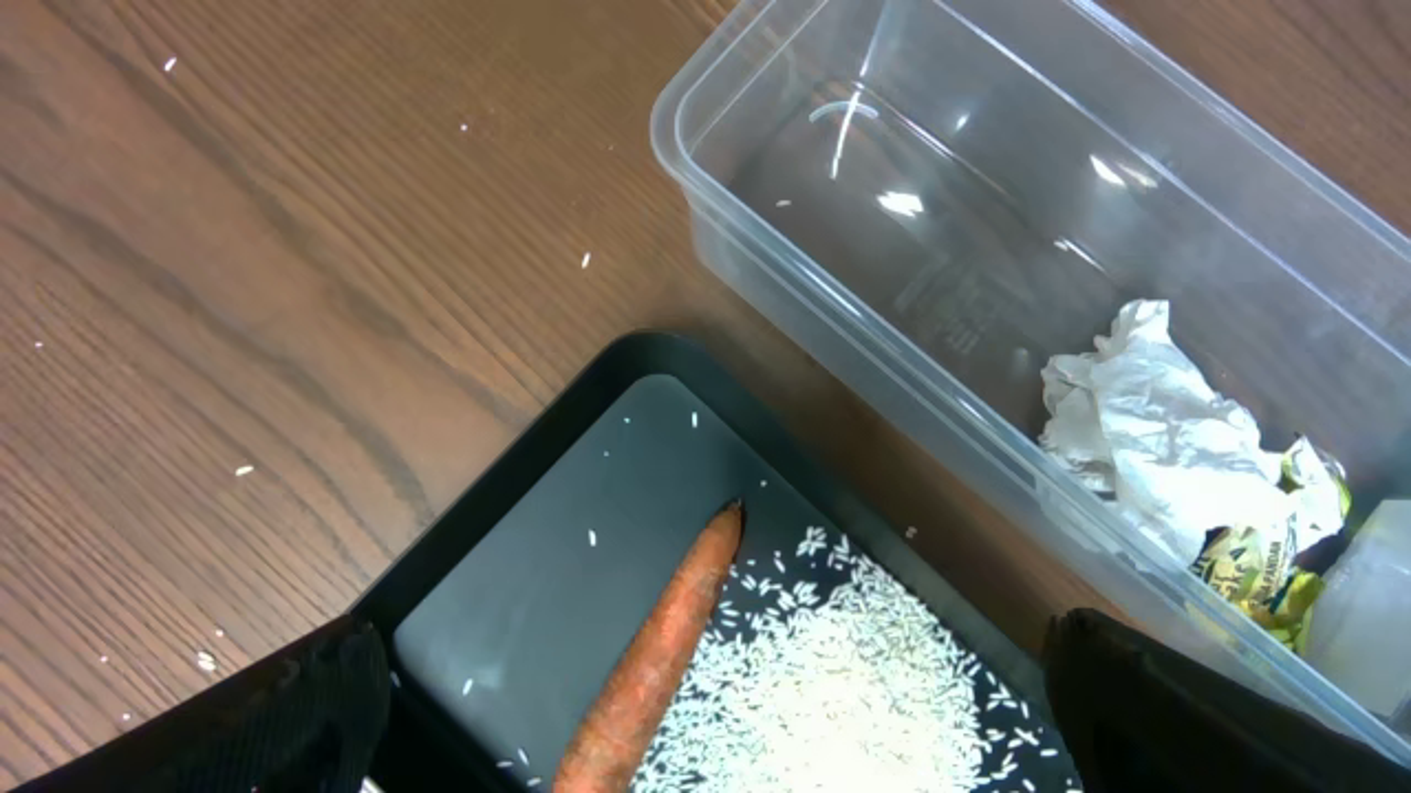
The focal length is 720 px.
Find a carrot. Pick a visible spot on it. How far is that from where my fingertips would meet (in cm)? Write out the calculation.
Where the fingertips would meet: at (703, 651), depth ≈ 9.5 cm
Carrot: at (620, 725), depth ≈ 26.3 cm
Ahead = object depth - fingertip depth = 26.3 - 9.5 = 16.8 cm
Right of the fingertips ≈ -3.2 cm
Down from the fingertips ≈ 8.7 cm
Straight-line distance = sqrt(ahead^2 + right^2 + down^2) = sqrt(16.8^2 + (-3.2)^2 + 8.7^2) = 19.2 cm
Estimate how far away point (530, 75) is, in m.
0.32
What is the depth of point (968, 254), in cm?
31.7
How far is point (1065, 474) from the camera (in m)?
0.21
